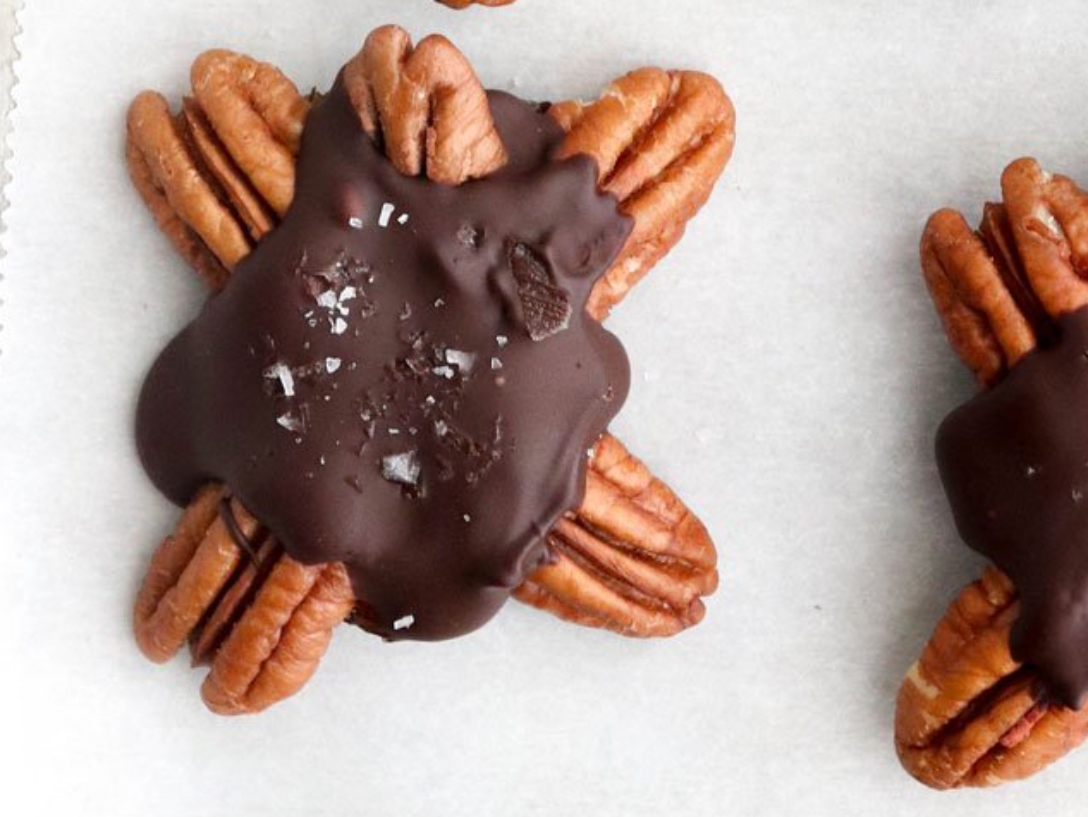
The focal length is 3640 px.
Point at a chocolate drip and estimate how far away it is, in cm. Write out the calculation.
Pixel: (403, 372)
Edges: (298, 558), (547, 117)
Size in pixels = √((547 - 298)² + (558 - 117)²) = 506 px
Physical size ≈ 4.3 cm
Depth = focal length × physical size / size in pixels = 3640 × 4.3 / 506 = 30.9 cm
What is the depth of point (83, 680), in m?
0.321
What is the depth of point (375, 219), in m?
0.311
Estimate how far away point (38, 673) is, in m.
0.320
